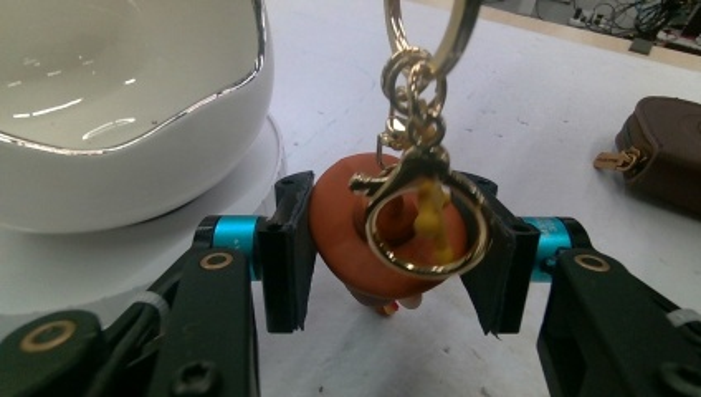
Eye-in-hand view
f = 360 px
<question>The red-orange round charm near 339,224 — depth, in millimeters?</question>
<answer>I'd estimate 91 millimeters.</answer>
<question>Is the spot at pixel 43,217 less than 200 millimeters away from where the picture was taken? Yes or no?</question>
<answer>yes</answer>
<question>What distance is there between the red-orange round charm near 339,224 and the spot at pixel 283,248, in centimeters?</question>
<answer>My estimate is 1.8 centimeters.</answer>
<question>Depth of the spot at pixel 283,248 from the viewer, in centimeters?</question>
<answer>The depth is 7.8 centimeters.</answer>
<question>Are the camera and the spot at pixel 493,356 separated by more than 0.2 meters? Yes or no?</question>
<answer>no</answer>
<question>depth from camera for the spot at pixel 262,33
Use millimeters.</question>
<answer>It's 137 millimeters away.</answer>
